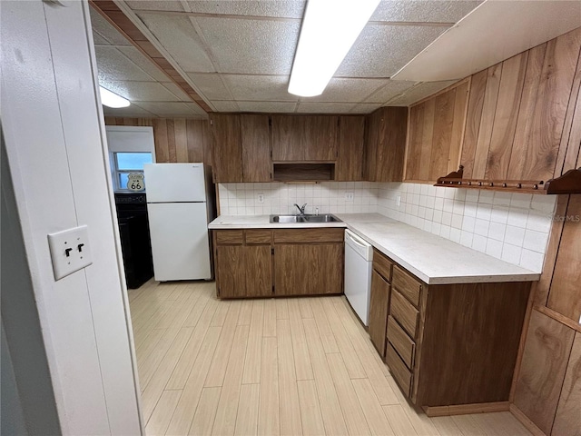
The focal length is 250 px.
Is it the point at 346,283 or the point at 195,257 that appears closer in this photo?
the point at 346,283

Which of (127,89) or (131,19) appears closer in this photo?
(131,19)

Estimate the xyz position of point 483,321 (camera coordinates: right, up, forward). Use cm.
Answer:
(110, -59, 140)

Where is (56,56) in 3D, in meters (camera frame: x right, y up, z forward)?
(-0.63, 0.44, 0.67)

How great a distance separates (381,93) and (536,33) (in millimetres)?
1078

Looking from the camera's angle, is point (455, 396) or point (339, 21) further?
point (455, 396)

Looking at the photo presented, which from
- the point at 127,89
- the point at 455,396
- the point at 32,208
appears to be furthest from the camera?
the point at 127,89

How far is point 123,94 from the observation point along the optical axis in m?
2.35

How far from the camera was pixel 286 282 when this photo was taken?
2.79 m

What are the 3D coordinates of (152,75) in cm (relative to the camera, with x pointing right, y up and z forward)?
(-104, 107, 187)

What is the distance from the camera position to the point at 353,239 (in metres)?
2.41

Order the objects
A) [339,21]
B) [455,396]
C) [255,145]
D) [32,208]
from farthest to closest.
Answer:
[255,145] > [455,396] > [339,21] > [32,208]

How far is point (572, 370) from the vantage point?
3.92ft

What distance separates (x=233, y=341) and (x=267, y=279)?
770mm

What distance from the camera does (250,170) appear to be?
2930 mm

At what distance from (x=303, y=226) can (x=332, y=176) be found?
34.1 inches

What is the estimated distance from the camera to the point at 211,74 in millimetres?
1775

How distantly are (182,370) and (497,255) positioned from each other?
2323mm

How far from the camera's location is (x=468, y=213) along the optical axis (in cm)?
183

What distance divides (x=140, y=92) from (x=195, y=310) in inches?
86.4

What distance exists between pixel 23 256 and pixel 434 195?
2501mm

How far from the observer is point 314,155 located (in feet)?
9.68

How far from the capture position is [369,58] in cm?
151
